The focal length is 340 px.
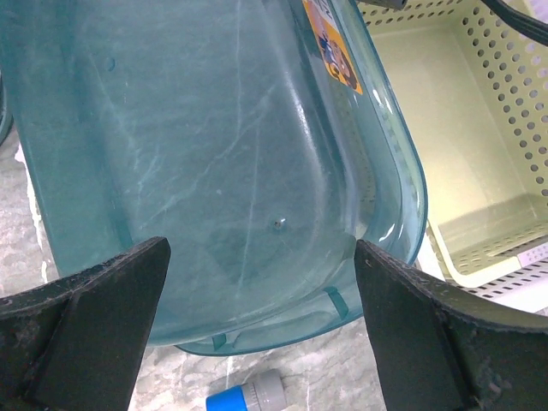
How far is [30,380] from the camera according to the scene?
62 millimetres

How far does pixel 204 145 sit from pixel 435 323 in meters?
0.290

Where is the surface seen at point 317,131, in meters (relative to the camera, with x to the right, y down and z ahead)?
(0.048, -0.083, 0.365)

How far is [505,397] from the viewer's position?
0.063 meters

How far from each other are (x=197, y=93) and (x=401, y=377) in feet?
1.048

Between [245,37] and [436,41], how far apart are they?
238mm

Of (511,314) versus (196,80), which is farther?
(196,80)

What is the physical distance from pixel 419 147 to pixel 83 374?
37.9cm

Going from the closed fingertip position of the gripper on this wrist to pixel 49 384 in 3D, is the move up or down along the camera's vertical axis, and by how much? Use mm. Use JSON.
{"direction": "down", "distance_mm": 17}

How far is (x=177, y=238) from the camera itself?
0.312m

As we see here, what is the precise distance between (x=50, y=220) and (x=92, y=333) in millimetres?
260

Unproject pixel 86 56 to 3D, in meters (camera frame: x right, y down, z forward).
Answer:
(-0.184, -0.149, 0.329)

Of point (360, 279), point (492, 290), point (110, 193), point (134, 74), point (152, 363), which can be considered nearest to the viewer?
point (360, 279)

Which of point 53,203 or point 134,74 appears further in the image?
point 134,74

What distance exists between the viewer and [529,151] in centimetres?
37.2

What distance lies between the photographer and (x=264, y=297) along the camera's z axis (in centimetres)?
31.8

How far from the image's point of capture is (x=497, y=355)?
61 millimetres

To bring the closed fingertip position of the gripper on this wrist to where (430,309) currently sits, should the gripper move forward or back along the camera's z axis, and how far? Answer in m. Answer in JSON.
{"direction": "back", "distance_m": 0.064}

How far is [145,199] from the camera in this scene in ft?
1.026

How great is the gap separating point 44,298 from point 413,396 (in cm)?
9.9

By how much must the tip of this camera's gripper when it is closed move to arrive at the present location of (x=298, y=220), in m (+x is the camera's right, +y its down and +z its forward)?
(0.024, -0.006, 0.191)

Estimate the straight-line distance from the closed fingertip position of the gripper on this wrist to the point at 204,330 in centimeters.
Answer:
18.6

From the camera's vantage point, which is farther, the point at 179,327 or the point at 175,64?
the point at 175,64

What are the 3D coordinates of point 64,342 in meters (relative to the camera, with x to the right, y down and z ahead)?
(-0.044, 0.029, 0.070)

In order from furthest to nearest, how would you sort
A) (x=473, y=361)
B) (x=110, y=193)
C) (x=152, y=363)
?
1. (x=110, y=193)
2. (x=152, y=363)
3. (x=473, y=361)

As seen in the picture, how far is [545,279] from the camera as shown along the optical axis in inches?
10.32

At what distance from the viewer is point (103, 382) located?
0.293ft
